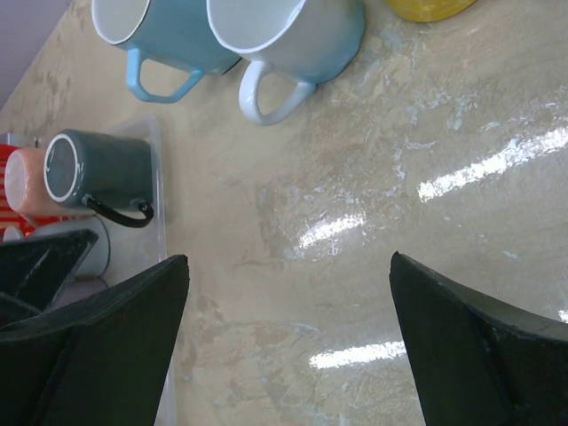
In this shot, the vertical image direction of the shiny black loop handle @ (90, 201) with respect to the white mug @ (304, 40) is down.
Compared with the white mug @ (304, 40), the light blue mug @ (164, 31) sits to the left in the photo.
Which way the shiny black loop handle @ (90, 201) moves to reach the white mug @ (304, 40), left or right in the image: right.
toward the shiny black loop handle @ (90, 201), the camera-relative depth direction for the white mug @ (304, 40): farther
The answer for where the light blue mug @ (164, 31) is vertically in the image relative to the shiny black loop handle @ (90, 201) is up.
